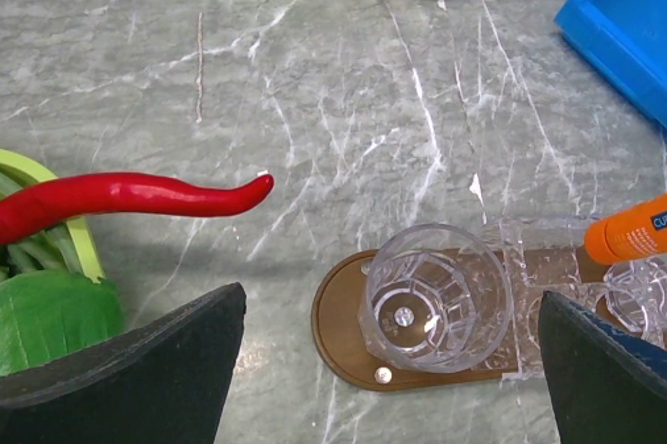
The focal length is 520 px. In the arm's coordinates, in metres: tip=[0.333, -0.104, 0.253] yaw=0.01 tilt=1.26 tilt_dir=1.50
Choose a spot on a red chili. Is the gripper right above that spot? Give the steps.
Red chili: pixel (48, 203)
Going straight down, the gripper lands at: (316, 381)
Gap right in the picture ≈ -0.154 m
Gap up in the picture ≈ 0.073 m
Picture right, in the arm's axes = (cos(yaw), sin(yaw)) = (cos(0.01), sin(0.01)) = (1.000, 0.010)
Picture up, in the arm's axes = (-sin(yaw), cos(yaw)) = (-0.010, 1.000)
Move = gap right × picture right + gap up × picture up = -0.154 × (1.000, 0.010) + 0.073 × (-0.010, 1.000) = (-0.155, 0.071) m
Target = tip + move = (0.333, -0.104) + (-0.155, 0.071) = (0.178, -0.033) m
Length of the move = √((-0.155)² + 0.071²) = 0.170 m
Lined up (within 0.02 m)? 0.170 ≥ 0.02, so no
